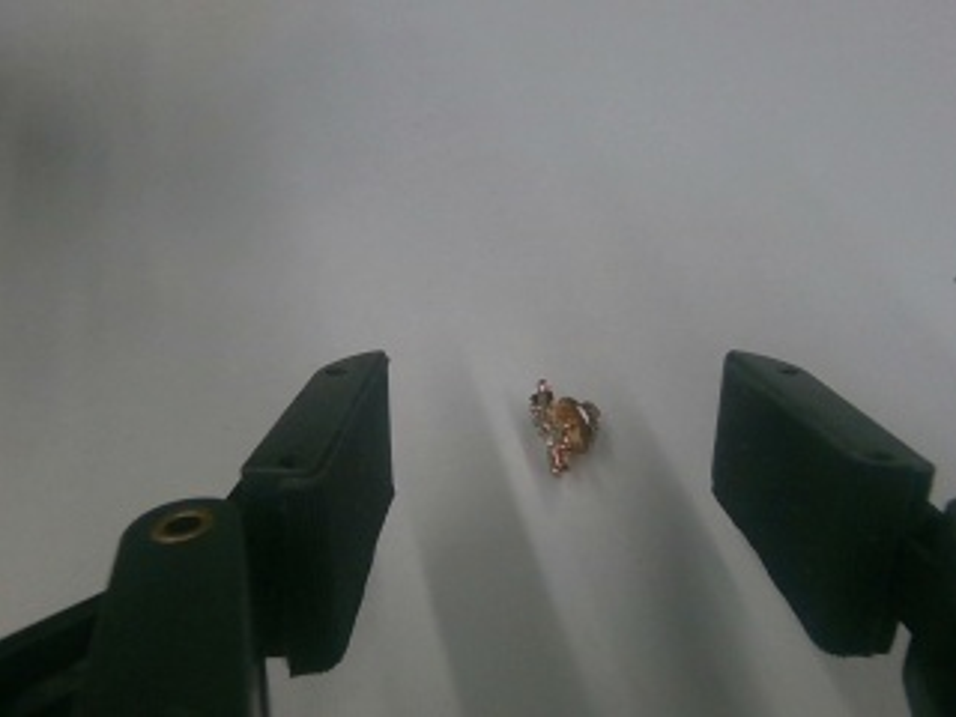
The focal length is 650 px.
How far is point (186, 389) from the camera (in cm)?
14.3
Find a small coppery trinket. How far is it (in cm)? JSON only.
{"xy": [563, 416], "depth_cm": 12.3}
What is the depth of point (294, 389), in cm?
14.0
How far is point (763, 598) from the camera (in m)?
0.11
